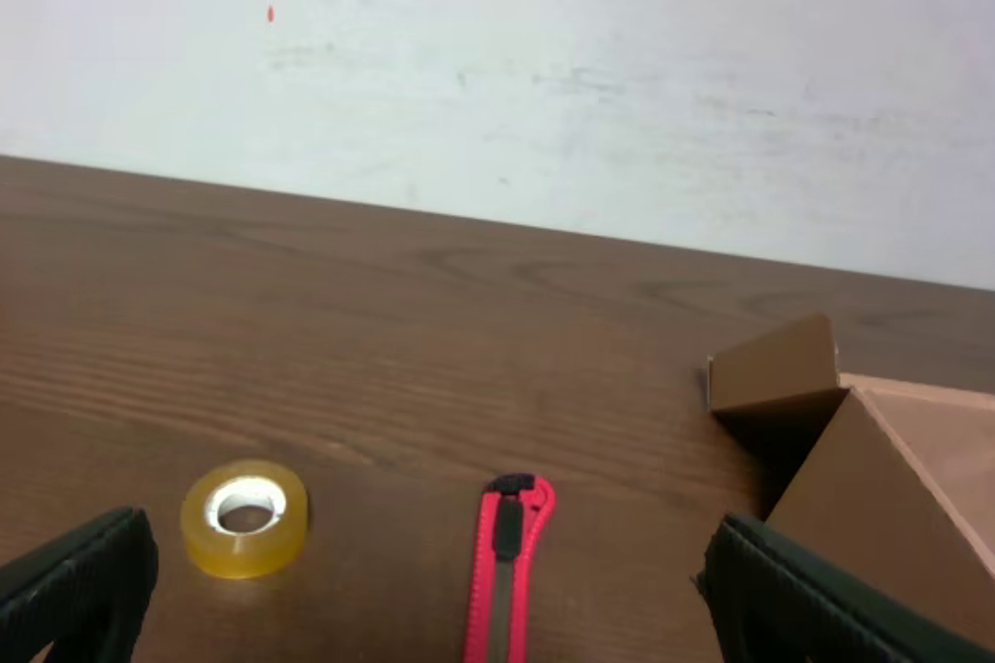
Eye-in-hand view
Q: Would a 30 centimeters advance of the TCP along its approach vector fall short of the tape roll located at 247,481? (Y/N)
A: N.
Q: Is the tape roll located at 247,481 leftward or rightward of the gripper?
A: Left.
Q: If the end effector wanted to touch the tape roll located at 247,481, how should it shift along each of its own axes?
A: 8.6 centimeters left; 11.9 centimeters down; 15.6 centimeters forward.
